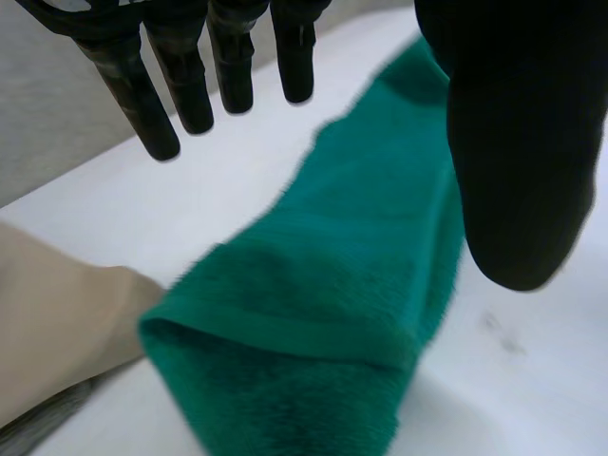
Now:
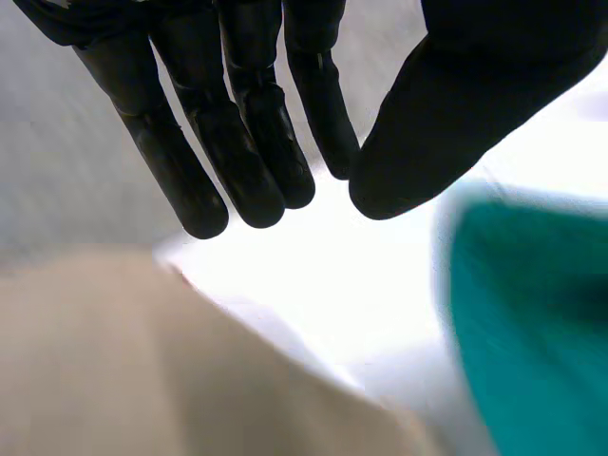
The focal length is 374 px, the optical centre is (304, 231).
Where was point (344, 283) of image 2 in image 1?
[167, 213]
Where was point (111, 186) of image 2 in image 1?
out of view
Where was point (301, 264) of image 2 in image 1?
[137, 203]
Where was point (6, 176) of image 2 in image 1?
out of view
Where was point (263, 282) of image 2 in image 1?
[101, 222]
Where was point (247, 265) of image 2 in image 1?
[91, 211]
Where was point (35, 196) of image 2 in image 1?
out of view
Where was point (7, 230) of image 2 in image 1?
out of view
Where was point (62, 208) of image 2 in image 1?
out of view
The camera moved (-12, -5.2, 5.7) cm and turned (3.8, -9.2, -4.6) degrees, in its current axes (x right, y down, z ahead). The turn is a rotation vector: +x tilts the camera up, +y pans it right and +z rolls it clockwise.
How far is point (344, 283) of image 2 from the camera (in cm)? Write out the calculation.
Same point in image 1: (167, 213)
Lens distortion: small
With the camera's turn undone = (167, 213) rotated by (-3.8, 9.2, 4.6) degrees = (233, 230)
Shift in x = 233 − 344 = -111 px
Pixels from centre = 233 − 304 = -71 px
Depth = (focal length × move right − pixels from centre × move ahead) ÷ shift = (374 × (-12) − (-71) × 5.7) ÷ (-111) = (-4488 − (-404.7)) ÷ (-111) = -4083.3 ÷ (-111) = 36.8 cm
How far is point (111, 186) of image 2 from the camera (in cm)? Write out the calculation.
Same point in image 1: out of view, so can't triangulate
Depth ≈ 54.1 cm
